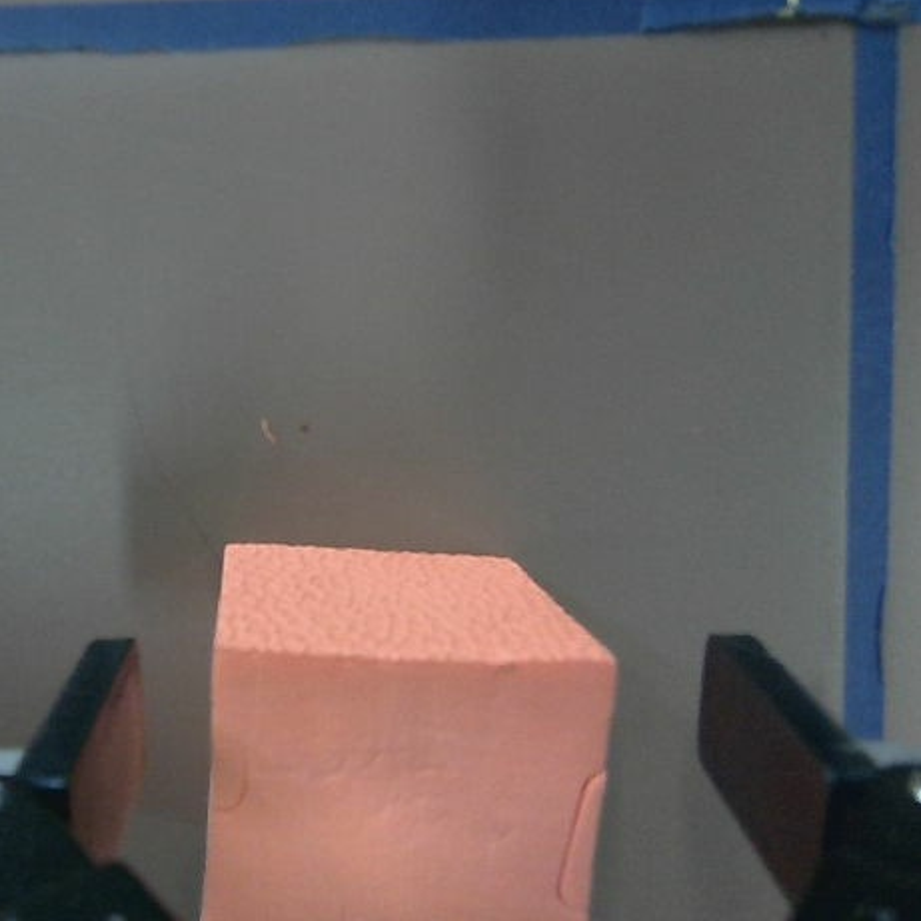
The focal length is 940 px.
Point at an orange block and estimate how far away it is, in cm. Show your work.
Location: (412, 706)
Edges: (215, 731), (606, 749)
Size in the image = √((606 - 215)² + (749 - 731)²) = 391 px
Actual size ≈ 5.8 cm
Depth = focal length · actual size / size in the image = 940 · 5.8 / 391 = 13.9 cm
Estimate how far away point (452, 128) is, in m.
0.19
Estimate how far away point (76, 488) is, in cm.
18.8
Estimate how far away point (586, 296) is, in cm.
19.3
